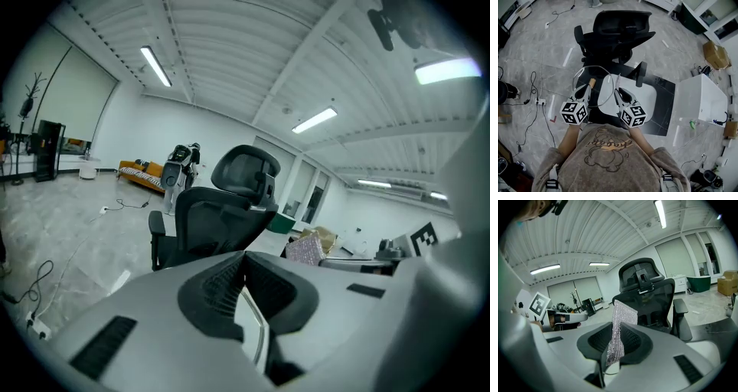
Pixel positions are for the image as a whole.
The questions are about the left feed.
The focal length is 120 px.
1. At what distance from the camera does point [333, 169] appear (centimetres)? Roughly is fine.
about 369 centimetres
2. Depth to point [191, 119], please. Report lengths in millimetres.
about 2883 millimetres
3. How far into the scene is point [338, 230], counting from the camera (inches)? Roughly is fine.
about 164 inches
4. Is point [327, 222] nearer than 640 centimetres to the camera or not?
yes
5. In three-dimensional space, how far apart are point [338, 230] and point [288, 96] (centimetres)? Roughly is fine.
about 538 centimetres
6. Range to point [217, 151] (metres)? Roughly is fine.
about 3.18 metres
